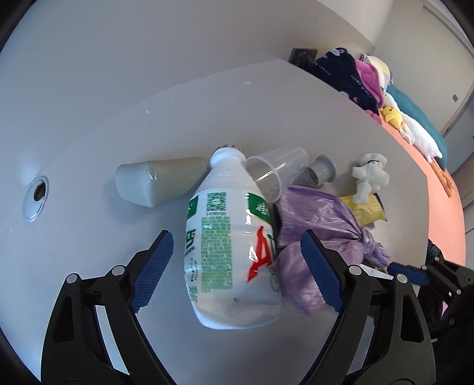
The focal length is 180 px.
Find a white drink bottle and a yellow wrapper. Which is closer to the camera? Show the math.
White drink bottle: at (233, 285), depth ≈ 9.2 cm
Yellow wrapper: at (369, 213), depth ≈ 15.5 cm
Compare the depths: 9.2 < 15.5
Answer: white drink bottle
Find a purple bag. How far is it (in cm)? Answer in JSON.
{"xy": [305, 209], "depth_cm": 14.8}
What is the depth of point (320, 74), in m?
0.434
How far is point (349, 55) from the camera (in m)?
0.369
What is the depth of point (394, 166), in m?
0.242
